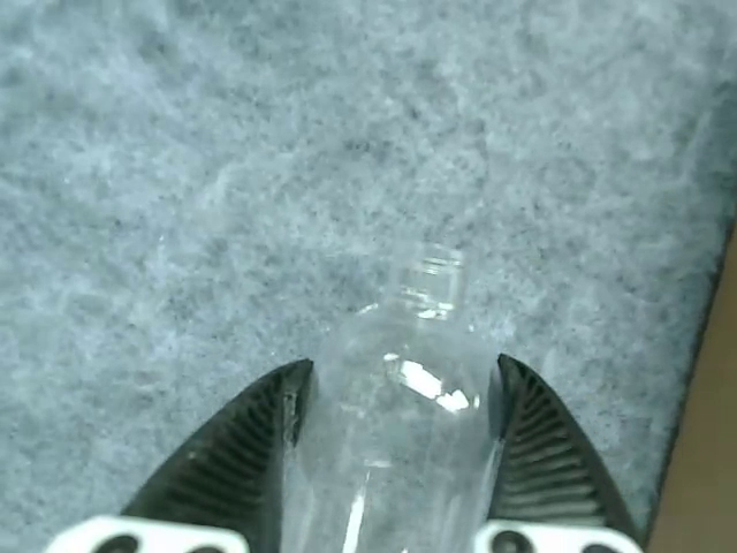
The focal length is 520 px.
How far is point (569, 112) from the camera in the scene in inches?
4.87

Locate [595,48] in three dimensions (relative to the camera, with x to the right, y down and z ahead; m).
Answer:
(0.050, -0.054, 0.122)

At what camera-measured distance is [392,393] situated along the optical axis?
121 millimetres

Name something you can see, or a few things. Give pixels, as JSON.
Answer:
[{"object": "uncapped clear bottle", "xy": [403, 449]}]

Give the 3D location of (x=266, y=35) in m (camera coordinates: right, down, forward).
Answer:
(-0.026, -0.054, 0.117)

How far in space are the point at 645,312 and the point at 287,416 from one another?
0.091 metres

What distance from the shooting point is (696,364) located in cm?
13.2

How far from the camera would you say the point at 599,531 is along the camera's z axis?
2.99 inches

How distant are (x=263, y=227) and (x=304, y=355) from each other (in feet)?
0.106

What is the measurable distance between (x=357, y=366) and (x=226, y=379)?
3.3 centimetres

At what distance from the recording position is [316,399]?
0.396 feet

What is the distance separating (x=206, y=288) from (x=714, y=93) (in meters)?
0.131

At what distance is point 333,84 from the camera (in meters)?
0.120

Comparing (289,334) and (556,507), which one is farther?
(289,334)

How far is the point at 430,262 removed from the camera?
12.5 centimetres

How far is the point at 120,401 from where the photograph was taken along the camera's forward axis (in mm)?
125

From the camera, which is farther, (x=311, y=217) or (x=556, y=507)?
(x=311, y=217)
